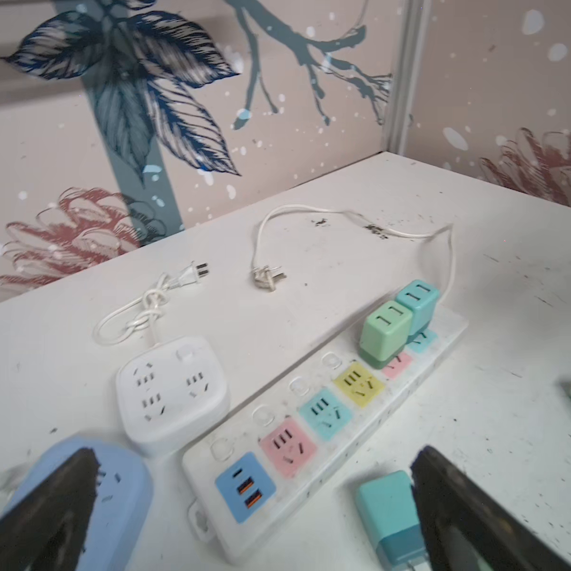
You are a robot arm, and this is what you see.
If the loose teal plug at pixel (x=388, y=510) is struck on the side facing toward the blue round socket at pixel (x=124, y=493), which way does it get knocked from the camera's view, left or right? right
Asked to hand over the left-hand one of the two as seen in the picture, which would you give, the loose teal plug at pixel (x=388, y=510) or the blue round socket at pixel (x=124, y=493)? the blue round socket
Which of the gripper's sides, left or right, faces the green plug at pixel (x=386, y=329) from the wrist camera's view? right
If I push the green plug at pixel (x=386, y=329) from its left side, will it move toward the centre or away from the centre of the photo? away from the centre
